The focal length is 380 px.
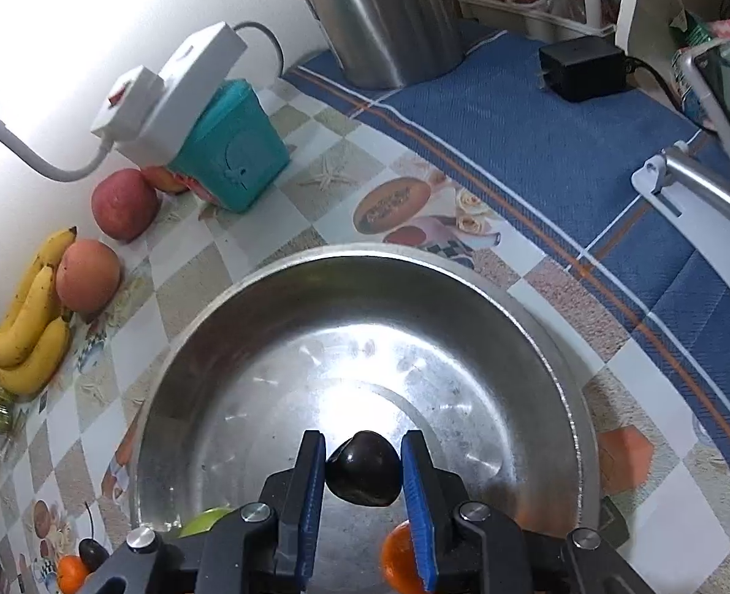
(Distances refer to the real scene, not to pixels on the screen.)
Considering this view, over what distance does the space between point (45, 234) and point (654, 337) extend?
1.897ft

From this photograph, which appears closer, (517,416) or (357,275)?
(517,416)

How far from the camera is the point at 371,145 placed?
27.2 centimetres

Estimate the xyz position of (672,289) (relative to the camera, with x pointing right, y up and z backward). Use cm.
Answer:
(16.4, 1.1, -15.2)

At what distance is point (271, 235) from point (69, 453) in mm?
271

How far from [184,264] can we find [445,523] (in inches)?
11.12

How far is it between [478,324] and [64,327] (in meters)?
0.390

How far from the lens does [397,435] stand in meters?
0.169

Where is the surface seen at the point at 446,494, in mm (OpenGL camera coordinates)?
(21, -48, -82)

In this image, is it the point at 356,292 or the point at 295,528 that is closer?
the point at 295,528

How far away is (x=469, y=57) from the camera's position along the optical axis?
0.303m

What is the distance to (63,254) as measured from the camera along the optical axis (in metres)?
0.307

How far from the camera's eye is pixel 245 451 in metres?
0.191

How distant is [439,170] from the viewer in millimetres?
235

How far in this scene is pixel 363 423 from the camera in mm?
178

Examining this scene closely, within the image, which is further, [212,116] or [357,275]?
[212,116]

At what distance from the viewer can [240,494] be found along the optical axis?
0.179 metres
